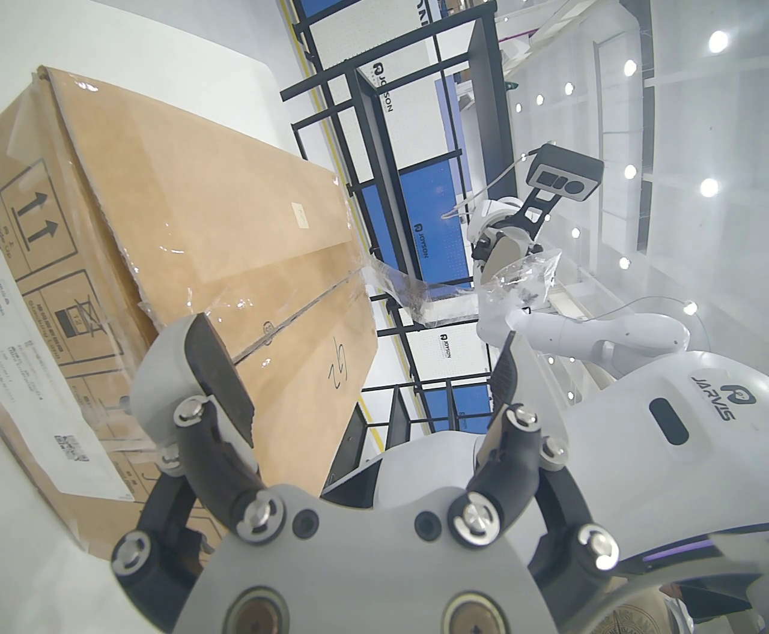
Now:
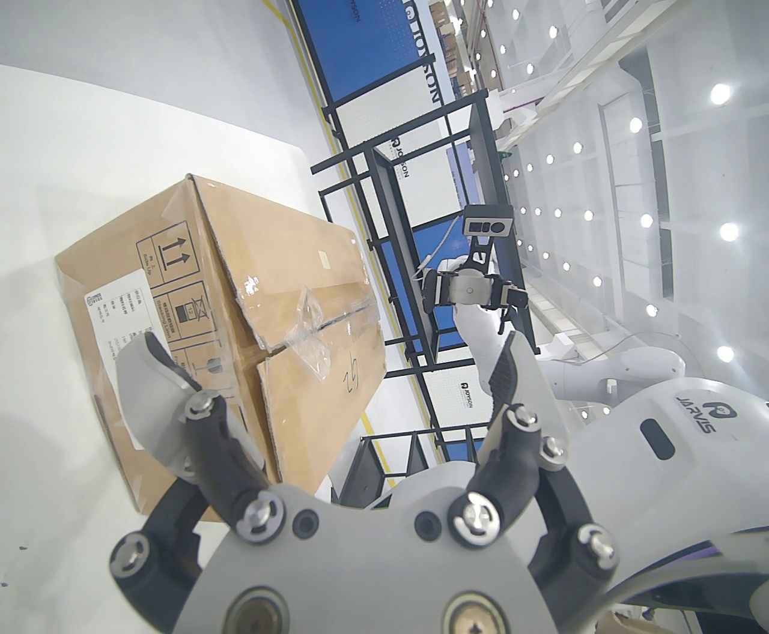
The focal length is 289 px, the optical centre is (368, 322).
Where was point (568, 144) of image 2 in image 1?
[560, 84]
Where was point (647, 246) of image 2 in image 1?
[628, 198]
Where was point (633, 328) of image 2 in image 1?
[605, 280]
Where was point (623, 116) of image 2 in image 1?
[618, 57]
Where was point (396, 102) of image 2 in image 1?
[378, 21]
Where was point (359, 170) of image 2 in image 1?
[337, 100]
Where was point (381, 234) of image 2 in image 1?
[362, 178]
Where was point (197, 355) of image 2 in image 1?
[103, 389]
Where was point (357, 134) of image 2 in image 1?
[334, 56]
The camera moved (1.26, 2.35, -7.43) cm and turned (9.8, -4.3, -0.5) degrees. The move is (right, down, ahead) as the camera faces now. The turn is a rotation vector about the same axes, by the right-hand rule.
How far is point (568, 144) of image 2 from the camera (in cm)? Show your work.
Same point in image 1: (560, 84)
Lens distortion: too large to triangulate
Depth by eye ≈ 445.3 cm
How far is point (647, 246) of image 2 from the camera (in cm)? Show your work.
Same point in image 1: (628, 198)
Lens distortion: too large to triangulate
Depth by eye ≈ 384.4 cm
